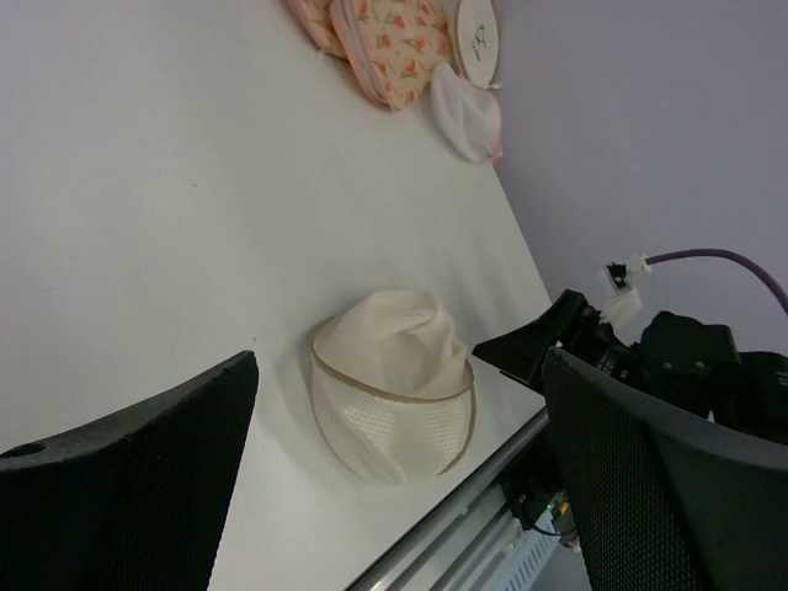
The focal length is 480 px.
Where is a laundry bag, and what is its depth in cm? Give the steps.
Position in the image: (392, 376)
Endpoints: (393, 291), (393, 483)
Apparent size = 483 - 291 = 192 px
Actual size: about 17.2 cm
Distance from the camera = focal length * actual size / apparent size = 480 * 17.2 / 192 = 43.0 cm
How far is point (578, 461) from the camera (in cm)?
11.7
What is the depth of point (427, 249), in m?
0.606
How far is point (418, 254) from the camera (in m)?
0.586
